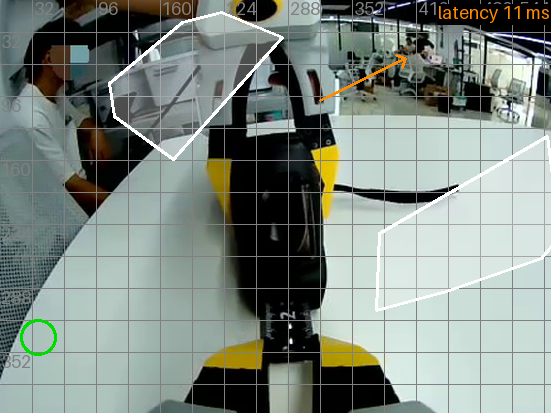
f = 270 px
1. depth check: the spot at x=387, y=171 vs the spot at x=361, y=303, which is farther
the spot at x=387, y=171
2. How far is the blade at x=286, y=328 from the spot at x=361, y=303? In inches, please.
2.0in
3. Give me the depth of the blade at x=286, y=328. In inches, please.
4.9in
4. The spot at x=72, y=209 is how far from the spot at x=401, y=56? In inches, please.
206.7in
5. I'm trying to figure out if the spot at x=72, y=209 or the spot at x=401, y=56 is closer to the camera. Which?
the spot at x=72, y=209
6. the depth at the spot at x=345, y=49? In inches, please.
194.1in
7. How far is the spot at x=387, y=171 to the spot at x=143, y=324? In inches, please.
10.9in
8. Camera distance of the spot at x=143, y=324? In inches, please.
5.7in
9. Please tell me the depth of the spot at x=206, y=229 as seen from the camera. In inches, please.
8.9in
